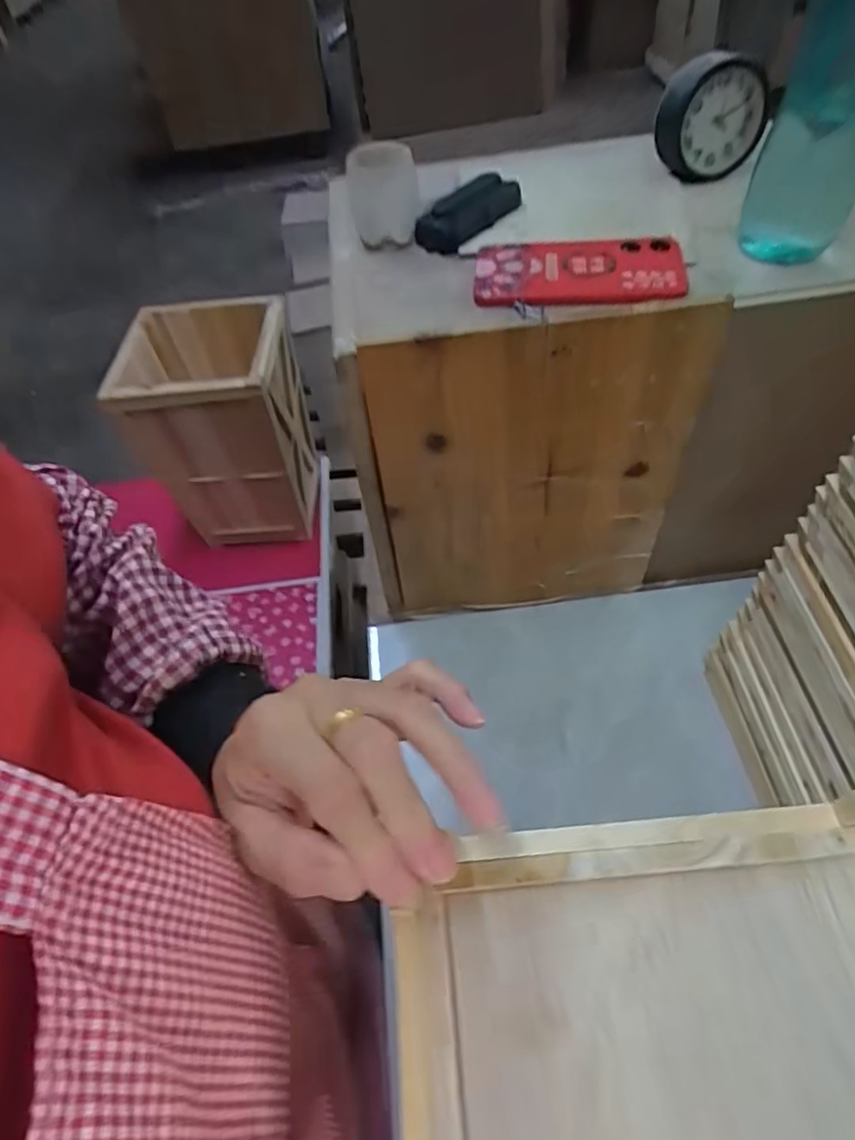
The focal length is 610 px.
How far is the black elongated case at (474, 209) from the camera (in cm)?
55.5
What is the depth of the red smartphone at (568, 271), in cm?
49.2
